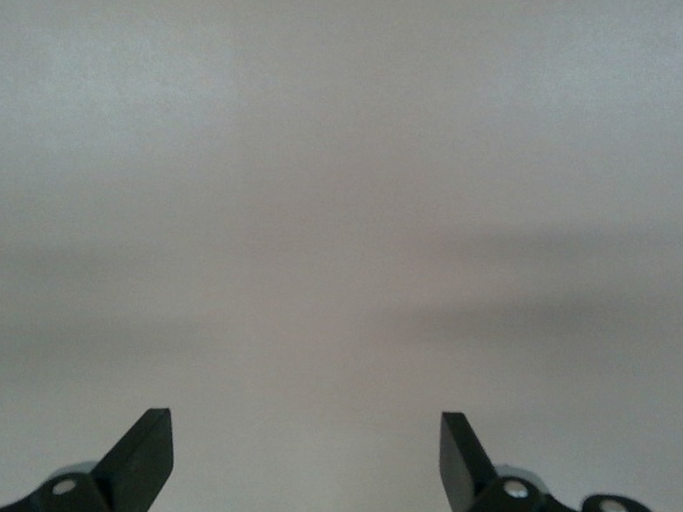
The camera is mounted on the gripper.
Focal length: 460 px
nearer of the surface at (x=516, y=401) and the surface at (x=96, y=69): surface at (x=96, y=69)
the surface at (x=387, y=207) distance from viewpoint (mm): 460
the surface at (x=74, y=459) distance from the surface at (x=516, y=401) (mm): 516
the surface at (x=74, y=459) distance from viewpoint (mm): 532
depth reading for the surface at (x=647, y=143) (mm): 443
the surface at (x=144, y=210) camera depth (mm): 462
